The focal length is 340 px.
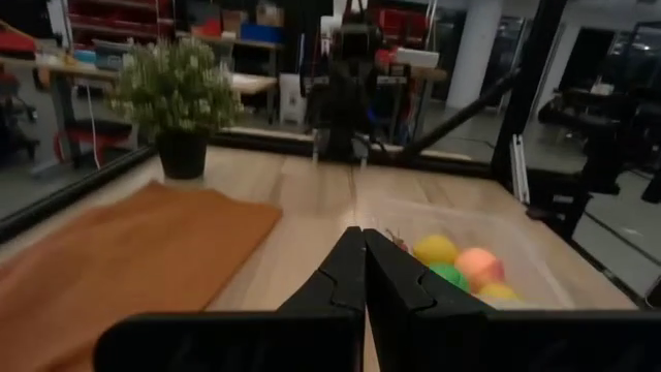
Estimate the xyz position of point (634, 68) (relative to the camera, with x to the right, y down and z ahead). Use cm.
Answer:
(366.4, -146.4, 402.0)

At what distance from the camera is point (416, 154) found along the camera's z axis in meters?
0.752

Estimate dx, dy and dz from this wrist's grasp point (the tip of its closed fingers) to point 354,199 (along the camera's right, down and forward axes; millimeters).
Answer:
(28, -1, 468)

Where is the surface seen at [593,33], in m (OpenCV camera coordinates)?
(3.434, -2.053, 4.359)

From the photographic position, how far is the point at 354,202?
569 mm

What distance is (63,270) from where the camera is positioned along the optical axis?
30.8cm

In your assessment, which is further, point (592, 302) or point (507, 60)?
point (507, 60)

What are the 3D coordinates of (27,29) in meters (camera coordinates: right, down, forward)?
(-2.357, -1.234, 2.563)

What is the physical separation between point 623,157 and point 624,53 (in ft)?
15.673

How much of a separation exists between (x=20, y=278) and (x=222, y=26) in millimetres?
5012

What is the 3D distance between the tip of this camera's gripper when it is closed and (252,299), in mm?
256

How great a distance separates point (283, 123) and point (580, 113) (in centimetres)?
397.4

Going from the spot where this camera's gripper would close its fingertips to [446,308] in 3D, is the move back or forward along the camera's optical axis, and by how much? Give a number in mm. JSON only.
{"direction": "back", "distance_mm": 51}

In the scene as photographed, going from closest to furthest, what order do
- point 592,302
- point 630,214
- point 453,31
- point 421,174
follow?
point 592,302 < point 421,174 < point 630,214 < point 453,31

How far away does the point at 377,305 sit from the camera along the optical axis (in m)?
0.083

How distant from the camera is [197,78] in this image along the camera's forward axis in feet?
1.599

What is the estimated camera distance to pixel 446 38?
15.321 feet

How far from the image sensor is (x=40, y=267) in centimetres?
29.7

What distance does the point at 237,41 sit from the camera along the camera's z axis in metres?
4.388

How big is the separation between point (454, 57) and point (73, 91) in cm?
451.6

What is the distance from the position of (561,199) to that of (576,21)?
512.2 cm

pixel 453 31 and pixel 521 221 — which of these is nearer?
pixel 521 221

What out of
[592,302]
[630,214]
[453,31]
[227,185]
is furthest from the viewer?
[453,31]

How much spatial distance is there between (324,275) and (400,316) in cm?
1.8

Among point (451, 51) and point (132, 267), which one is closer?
point (132, 267)

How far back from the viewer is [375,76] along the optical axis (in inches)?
21.48

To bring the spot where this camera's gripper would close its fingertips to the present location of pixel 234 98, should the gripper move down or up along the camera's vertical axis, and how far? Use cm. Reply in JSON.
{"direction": "up", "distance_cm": 16.8}
